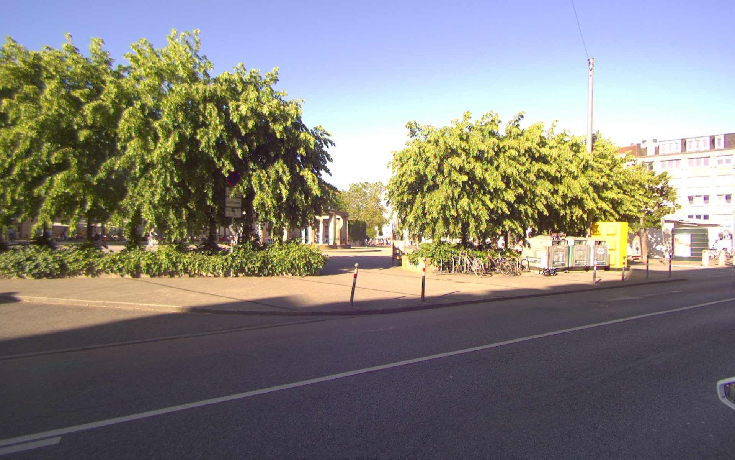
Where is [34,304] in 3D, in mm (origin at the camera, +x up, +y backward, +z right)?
(-1507, -8310, -7398)

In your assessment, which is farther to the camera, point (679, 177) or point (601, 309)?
point (679, 177)

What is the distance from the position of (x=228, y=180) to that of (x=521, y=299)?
1033 cm

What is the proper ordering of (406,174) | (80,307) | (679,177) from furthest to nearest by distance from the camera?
(679,177) > (406,174) > (80,307)

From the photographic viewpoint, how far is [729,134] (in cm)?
6608

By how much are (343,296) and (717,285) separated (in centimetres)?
1299

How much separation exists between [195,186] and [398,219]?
989 cm

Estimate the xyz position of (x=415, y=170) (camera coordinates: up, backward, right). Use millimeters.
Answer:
(2515, -15919, 1897)

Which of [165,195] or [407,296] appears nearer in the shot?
[407,296]

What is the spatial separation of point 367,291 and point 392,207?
7.68 metres

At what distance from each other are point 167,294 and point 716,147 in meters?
84.7

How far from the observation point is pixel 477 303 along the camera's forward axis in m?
9.22

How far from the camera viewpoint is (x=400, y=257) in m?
17.8

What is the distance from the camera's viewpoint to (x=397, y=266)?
1736 centimetres

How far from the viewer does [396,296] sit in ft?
32.3

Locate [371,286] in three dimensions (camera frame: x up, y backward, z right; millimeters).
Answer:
(-1588, -11609, 20)

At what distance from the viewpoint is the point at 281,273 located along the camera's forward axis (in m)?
14.0

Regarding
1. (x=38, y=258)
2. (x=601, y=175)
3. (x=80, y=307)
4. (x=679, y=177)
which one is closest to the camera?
(x=80, y=307)

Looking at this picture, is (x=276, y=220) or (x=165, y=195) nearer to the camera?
(x=165, y=195)

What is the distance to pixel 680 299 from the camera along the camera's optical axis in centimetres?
958

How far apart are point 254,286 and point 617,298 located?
991 centimetres

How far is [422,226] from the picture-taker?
1677cm

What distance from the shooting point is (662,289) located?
12.0 metres
